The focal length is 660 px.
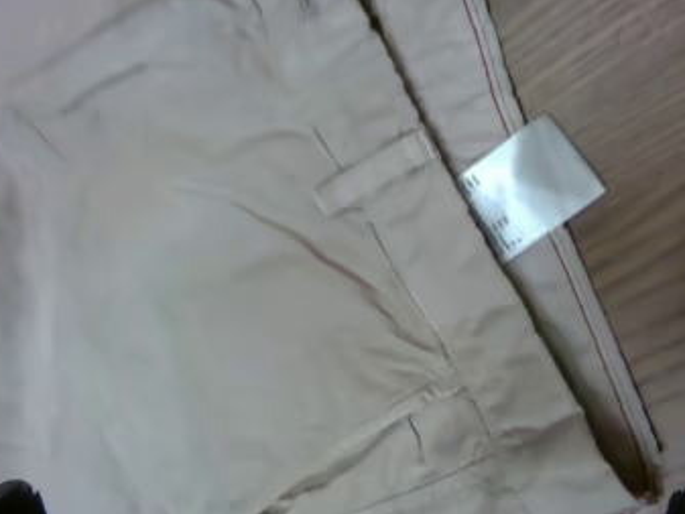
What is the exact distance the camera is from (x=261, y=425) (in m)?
0.319

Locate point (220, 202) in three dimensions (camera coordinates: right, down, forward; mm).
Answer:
(-57, -26, 313)

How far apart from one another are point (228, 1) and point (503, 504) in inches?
9.39

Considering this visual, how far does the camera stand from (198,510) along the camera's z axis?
0.352 m

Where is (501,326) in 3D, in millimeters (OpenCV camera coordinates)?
(61, 27, 251)

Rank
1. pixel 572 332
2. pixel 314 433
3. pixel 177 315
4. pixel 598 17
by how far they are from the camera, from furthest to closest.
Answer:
pixel 177 315, pixel 314 433, pixel 572 332, pixel 598 17

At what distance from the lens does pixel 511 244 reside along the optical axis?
0.252 m

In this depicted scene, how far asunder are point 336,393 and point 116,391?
144 millimetres

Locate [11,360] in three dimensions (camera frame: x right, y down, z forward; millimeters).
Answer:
(-203, 64, 405)

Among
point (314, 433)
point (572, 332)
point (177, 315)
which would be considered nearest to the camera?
point (572, 332)

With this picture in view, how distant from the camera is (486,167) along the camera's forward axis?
0.251 metres

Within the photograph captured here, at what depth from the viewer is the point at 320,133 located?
28.0 centimetres

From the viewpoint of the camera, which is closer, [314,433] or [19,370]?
[314,433]

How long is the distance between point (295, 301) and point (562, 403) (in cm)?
12.3

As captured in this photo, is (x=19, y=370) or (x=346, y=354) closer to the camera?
(x=346, y=354)

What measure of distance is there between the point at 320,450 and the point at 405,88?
6.53 inches

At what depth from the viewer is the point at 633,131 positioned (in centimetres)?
23.1

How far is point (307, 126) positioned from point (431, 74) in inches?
2.28

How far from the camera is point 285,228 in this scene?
300 mm

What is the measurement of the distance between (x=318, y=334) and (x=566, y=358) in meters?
0.106

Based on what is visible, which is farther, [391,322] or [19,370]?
[19,370]

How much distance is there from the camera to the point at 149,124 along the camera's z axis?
32.1cm

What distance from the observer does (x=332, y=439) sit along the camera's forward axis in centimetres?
30.0
